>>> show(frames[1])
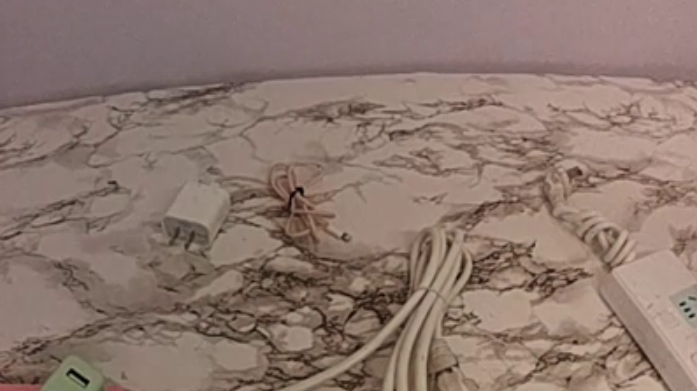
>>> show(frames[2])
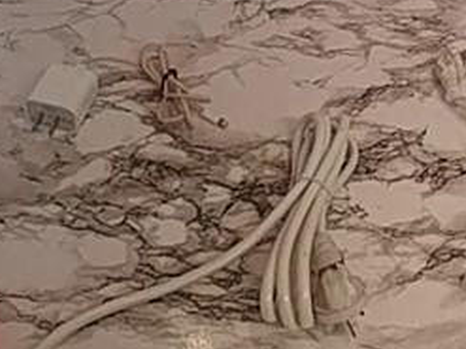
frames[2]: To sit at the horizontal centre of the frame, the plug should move right.
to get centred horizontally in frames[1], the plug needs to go right.
